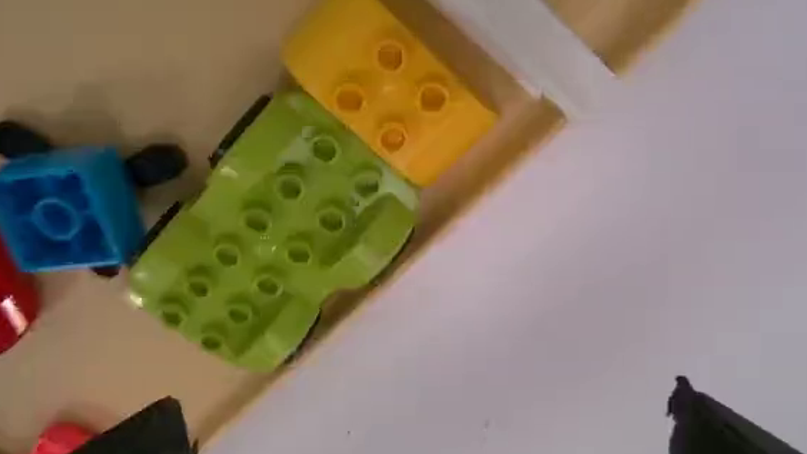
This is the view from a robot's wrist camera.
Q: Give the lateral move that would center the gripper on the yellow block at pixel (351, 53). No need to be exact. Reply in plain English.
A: Seen from the wrist camera, the yellow block at pixel (351, 53) is offset from the fingertips by 2 cm to the left.
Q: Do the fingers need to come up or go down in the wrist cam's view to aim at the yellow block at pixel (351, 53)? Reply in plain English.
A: In the gripper's camera frame, the direction toward the yellow block at pixel (351, 53) is up.
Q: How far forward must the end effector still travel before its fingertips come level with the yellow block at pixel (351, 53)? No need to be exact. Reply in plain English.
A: The approach-axis offset between the TCP and the yellow block at pixel (351, 53) is 9 cm.
